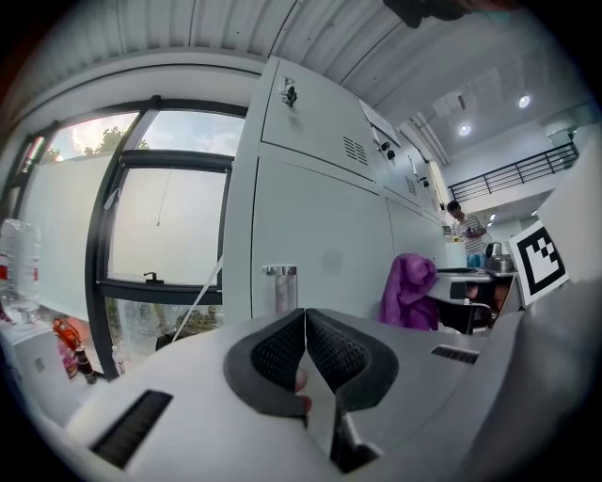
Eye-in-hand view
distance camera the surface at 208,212 0.736 metres
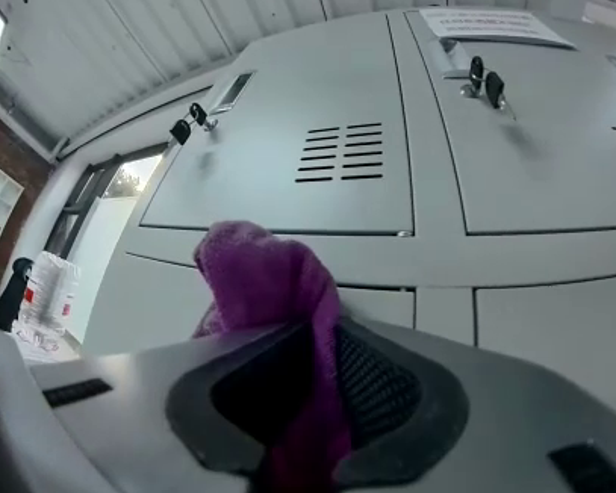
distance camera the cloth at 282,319 0.110 metres
